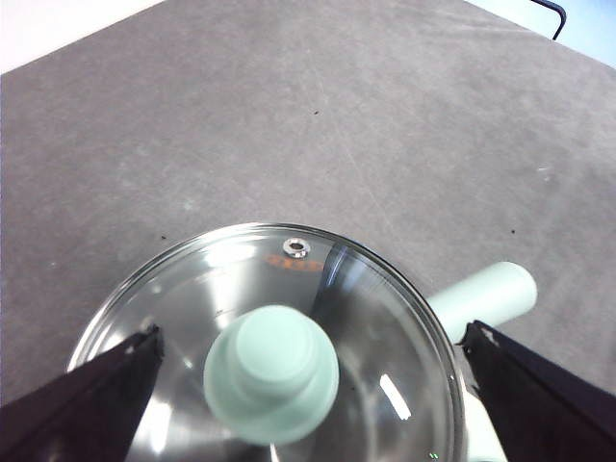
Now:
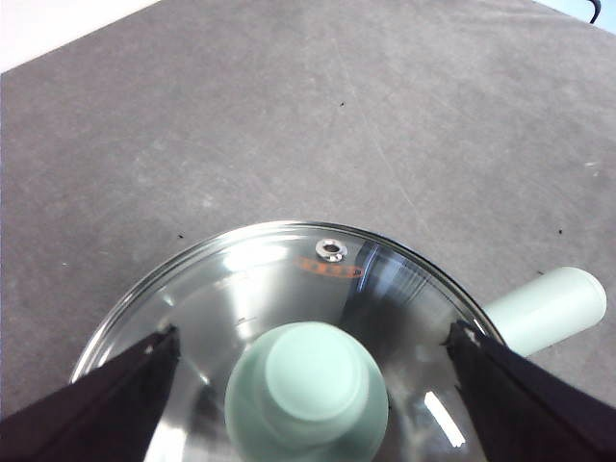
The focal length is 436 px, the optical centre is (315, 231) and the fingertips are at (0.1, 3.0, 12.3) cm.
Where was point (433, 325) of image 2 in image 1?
[381, 310]
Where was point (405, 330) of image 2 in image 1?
[358, 314]
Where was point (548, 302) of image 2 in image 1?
[485, 293]
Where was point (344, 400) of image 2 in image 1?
[299, 364]
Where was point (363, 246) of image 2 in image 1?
[324, 244]
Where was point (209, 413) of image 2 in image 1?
[190, 395]
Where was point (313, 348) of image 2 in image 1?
[275, 324]
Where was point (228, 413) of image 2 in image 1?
[207, 383]
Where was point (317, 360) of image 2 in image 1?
[277, 333]
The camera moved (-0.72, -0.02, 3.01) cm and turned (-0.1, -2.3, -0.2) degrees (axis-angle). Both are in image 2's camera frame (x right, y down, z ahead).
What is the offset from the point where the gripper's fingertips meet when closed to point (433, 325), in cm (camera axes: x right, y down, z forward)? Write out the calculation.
In image 1: (381, 310)
Lens distortion: small
Without the rotation = (381, 310) rotated by (0.1, 2.3, 0.2) degrees = (399, 310)
Shift in x = 399 - 433 = -34 px
Pixels from centre = 399 - 315 = 84 px
Depth = (focal length × move right - pixels from centre × move ahead) / shift = (436 × (-0.72) - 84 × 3.01) / (-34) = (-313.92 - 252.84) / (-34) = -566.76 / (-34) = 16.7 cm
Right of the camera = (x - centre x) × depth / focal length = (433 - 315) × 16.7 / 436 = 4.5 cm
Down from the camera = (y - centre y) × depth / focal length = (325 - 231) × 16.7 / 436 = 3.6 cm
Offset = (right, down, depth) - fingertips = (4.5, 3.6, 16.7) - (0.1, 3.0, 12.3) = (4.4, 0.6, 4.4) cm
Between the fingers? no
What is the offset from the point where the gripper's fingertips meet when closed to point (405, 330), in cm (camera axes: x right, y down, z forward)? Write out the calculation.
In image 1: (358, 314)
Lens distortion: small
Without the rotation = (358, 314) rotated by (0.1, 2.3, 0.2) degrees = (375, 314)
Shift in x = 375 - 405 = -30 px
Pixels from centre = 375 - 315 = 60 px
Depth = (focal length × move right - pixels from centre × move ahead) / shift = (436 × (-0.72) - 60 × 3.01) / (-30) = (-313.92 - 180.6) / (-30) = -494.52 / (-30) = 16.5 cm
Right of the camera = (x - centre x) × depth / focal length = (405 - 315) × 16.5 / 436 = 3.4 cm
Down from the camera = (y - centre y) × depth / focal length = (330 - 231) × 16.5 / 436 = 3.7 cm
Offset = (right, down, depth) - fingertips = (3.4, 3.7, 16.5) - (0.1, 3.0, 12.3) = (3.3, 0.7, 4.2) cm
Between the fingers? no
